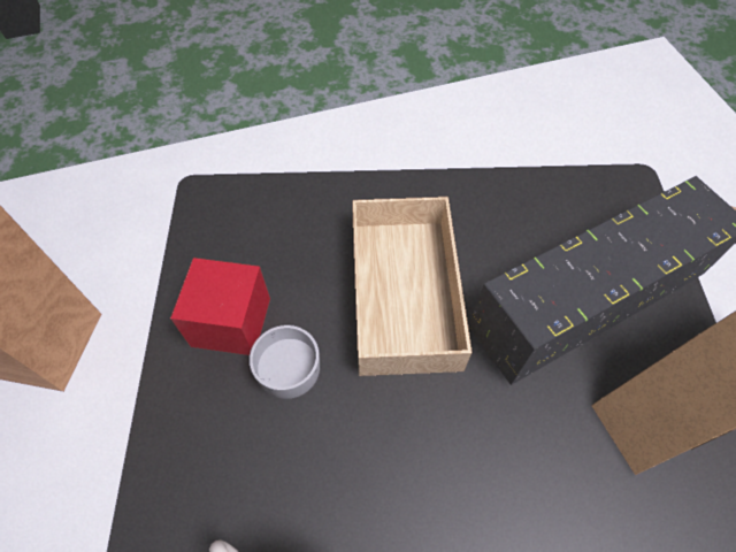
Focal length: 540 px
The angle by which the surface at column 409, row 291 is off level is 0°.
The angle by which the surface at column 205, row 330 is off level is 90°.
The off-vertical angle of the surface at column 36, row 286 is 0°.
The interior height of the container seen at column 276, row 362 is 0.8 inches.
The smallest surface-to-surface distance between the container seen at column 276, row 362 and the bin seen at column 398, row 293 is 1.3 inches.
